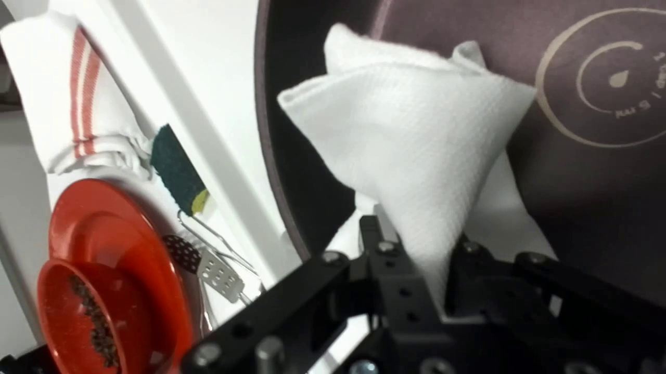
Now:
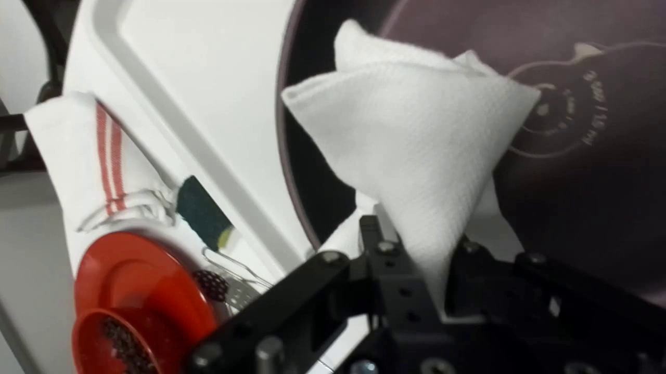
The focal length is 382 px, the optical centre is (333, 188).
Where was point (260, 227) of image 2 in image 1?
[238, 194]
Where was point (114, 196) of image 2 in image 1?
[81, 137]
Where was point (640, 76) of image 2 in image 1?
out of view
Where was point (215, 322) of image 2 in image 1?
[183, 293]
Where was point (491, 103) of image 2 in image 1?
moved
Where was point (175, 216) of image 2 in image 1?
[150, 169]
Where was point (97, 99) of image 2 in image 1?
[79, 24]
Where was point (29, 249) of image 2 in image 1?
[39, 187]
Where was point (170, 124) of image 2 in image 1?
[148, 57]
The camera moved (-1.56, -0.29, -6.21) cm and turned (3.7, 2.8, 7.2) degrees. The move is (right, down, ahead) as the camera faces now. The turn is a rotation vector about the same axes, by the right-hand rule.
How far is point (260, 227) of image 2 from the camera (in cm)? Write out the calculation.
In image 1: (238, 194)
Lens distortion: small
Without the rotation = (238, 194) rotated by (-3.7, -2.8, -7.2) degrees = (221, 232)
Disparity in x = 221 − 260 = -39 px
Pixels from centre = 221 − 333 = -112 px
Depth = (focal length × move right − pixels from centre × move ahead) ÷ disparity = (382 × (-1.56) − (-112) × (-6.21)) ÷ (-39) = (-595.92 − 695.52) ÷ (-39) = -1291.44 ÷ (-39) = 33.1 cm
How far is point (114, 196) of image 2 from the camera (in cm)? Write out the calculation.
In image 1: (81, 137)
Lens distortion: small
Without the rotation = (81, 137) rotated by (-3.7, -2.8, -7.2) degrees = (51, 195)
Disparity in x = 51 − 114 = -63 px
Pixels from centre = 51 − 333 = -282 px
Depth = (focal length × move right − pixels from centre × move ahead) ÷ disparity = (382 × (-1.56) − (-282) × (-6.21)) ÷ (-63) = (-595.92 − 1751.22) ÷ (-63) = -2347.14 ÷ (-63) = 37.3 cm
